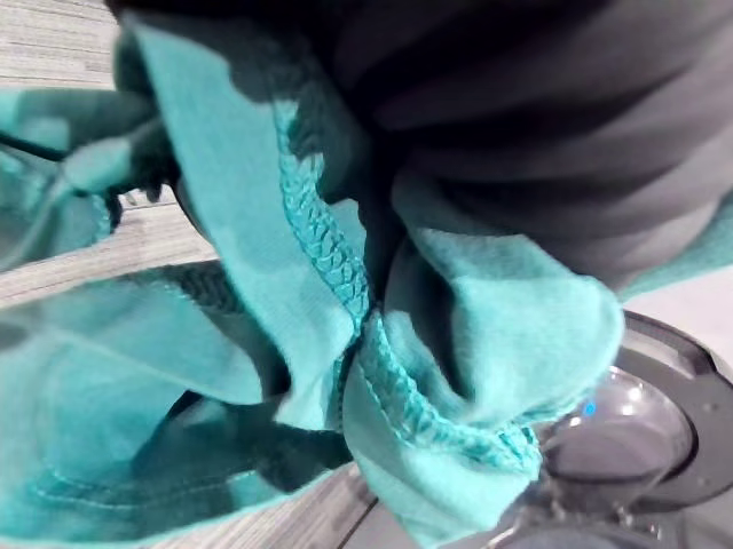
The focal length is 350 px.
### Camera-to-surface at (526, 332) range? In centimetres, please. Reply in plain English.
The surface at (526, 332) sits about 6.4 cm away.

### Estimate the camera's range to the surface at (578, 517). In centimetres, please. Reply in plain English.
That's 52.9 cm.

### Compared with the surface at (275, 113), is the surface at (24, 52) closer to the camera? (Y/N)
N.

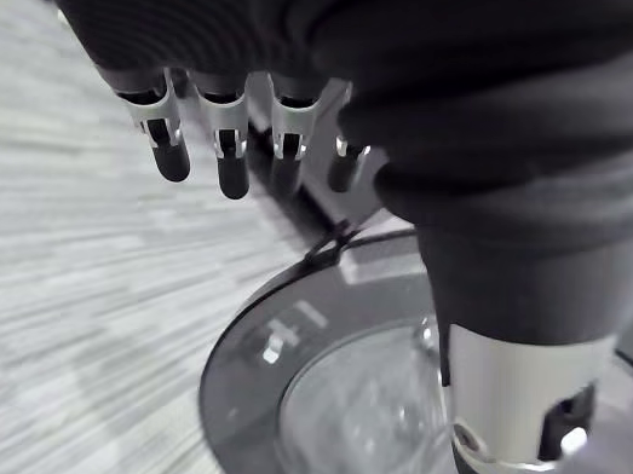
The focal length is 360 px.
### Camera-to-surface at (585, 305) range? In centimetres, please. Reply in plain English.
The surface at (585, 305) sits about 6.0 cm away.

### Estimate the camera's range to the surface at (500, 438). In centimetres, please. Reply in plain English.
That's 7.5 cm.

